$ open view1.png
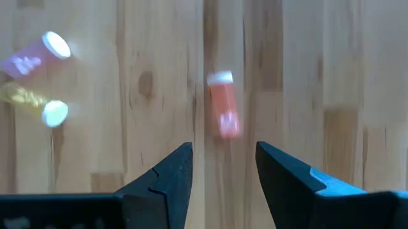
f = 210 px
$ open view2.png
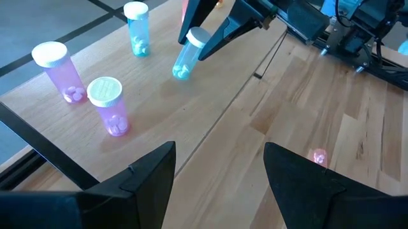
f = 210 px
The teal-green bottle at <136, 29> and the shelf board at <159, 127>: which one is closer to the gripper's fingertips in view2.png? shelf board
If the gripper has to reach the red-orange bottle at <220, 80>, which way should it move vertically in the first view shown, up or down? up
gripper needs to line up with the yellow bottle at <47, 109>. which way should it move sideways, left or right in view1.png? left
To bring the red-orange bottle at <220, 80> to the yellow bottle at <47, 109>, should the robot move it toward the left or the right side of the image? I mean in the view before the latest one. left
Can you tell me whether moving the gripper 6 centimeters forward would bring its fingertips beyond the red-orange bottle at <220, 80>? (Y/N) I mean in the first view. N
